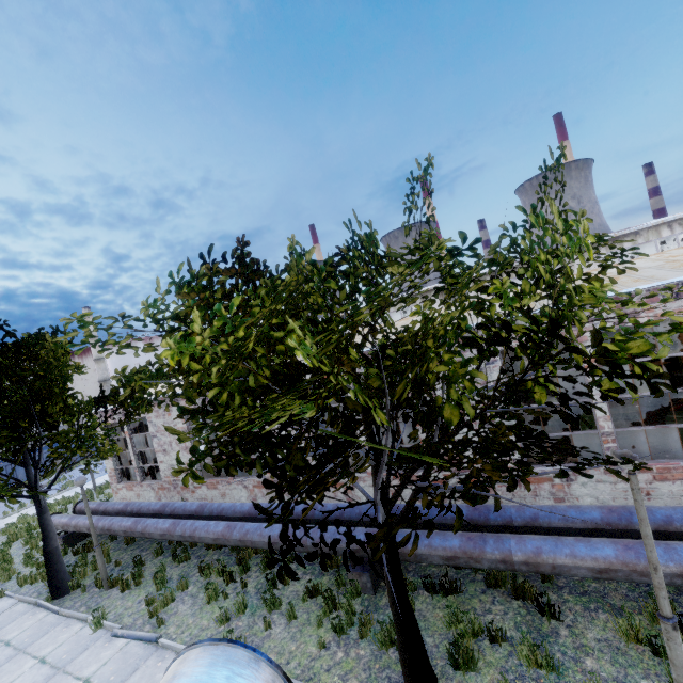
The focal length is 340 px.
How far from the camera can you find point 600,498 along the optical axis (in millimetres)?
8125

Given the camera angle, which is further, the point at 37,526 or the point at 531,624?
the point at 37,526

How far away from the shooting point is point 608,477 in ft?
26.2

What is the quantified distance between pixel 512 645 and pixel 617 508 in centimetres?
302

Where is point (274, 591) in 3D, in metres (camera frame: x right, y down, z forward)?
(-1.61, 6.05, 8.25)

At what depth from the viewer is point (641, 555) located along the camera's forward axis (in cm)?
519

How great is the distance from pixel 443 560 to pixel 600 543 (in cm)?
262

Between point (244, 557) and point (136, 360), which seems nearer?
point (244, 557)

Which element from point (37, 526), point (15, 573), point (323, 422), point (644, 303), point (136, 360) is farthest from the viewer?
point (136, 360)

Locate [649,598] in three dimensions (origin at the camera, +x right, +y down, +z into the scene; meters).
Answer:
(5.22, 4.35, 5.79)

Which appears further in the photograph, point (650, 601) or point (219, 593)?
point (219, 593)

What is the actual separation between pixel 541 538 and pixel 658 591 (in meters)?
1.96

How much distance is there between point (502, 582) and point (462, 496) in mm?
5271

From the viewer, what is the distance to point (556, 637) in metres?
5.52

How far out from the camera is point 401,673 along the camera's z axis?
5.56 m

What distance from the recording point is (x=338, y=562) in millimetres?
8445

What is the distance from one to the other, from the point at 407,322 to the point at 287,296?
37.1 feet

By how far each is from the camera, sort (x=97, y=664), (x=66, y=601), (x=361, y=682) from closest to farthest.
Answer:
(x=361, y=682)
(x=97, y=664)
(x=66, y=601)

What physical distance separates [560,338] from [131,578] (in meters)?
13.4

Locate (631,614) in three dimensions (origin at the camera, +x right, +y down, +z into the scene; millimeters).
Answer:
(4328, 4073, 5102)

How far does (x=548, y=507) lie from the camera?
6773 mm

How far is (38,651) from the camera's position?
822 cm

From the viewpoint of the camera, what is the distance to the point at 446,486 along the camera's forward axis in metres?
3.45
